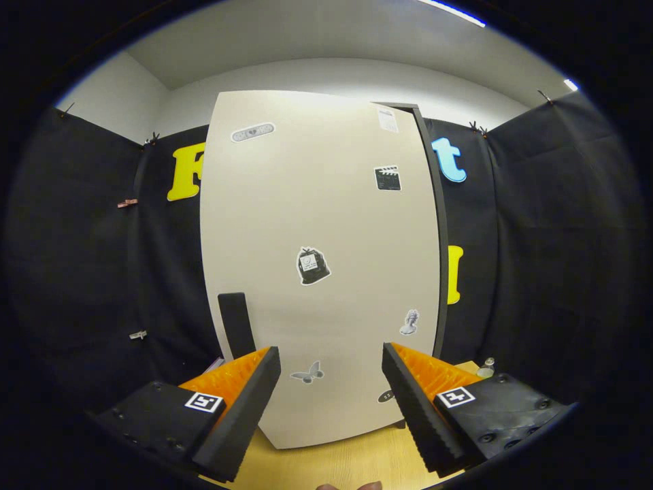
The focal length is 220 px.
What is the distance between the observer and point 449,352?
92.6 cm

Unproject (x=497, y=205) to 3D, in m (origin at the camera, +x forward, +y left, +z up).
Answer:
(0.881, -0.873, 0.246)

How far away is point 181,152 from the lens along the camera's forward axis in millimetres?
861

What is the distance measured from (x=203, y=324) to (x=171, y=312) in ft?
0.575

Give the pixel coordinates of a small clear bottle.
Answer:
(486,367)

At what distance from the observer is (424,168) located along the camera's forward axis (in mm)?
347

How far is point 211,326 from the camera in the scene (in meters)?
0.836

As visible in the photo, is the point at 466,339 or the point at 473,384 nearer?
the point at 473,384

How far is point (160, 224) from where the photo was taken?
83.5 cm

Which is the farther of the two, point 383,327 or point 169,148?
point 169,148

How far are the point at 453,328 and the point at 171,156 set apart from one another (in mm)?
1755

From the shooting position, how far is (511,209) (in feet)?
2.622

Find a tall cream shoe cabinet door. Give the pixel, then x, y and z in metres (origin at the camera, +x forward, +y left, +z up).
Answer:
(317,272), at (0.291, 0.012, -0.041)

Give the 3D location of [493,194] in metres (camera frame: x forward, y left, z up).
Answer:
(0.884, -0.853, 0.306)

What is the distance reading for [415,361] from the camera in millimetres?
107

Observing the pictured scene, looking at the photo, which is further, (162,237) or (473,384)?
(162,237)

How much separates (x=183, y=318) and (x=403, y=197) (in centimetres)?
102.3

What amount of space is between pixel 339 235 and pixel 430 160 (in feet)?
0.796

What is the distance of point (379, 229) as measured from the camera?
319 mm
